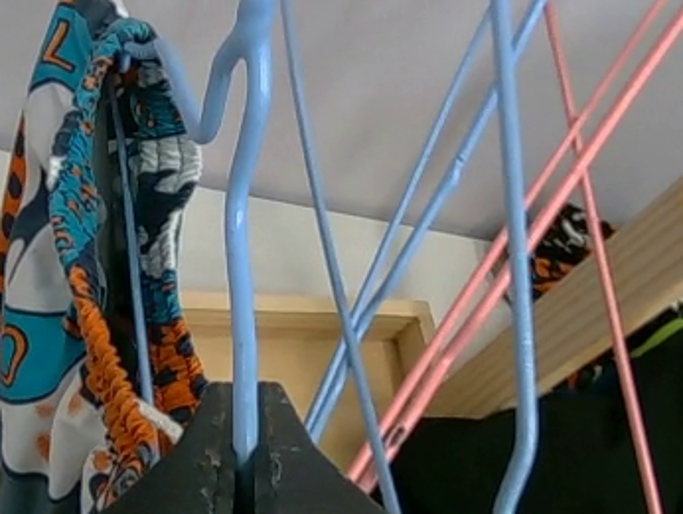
From where the camera stands, is the spot at pixel x=46, y=281 or the spot at pixel x=486, y=171 closer? Reply in plain English.
Answer: I'd say the spot at pixel x=46, y=281.
Which is closer: the spot at pixel x=443, y=289, the spot at pixel x=528, y=497? Reply in plain English.
Answer: the spot at pixel x=528, y=497
which one closer to camera, the spot at pixel x=443, y=22 or the spot at pixel x=417, y=127? Reply in plain English.
Answer: The closer one is the spot at pixel x=443, y=22.
the depth at the spot at pixel x=650, y=232? Reply in plain English.
Answer: 42.2 cm.
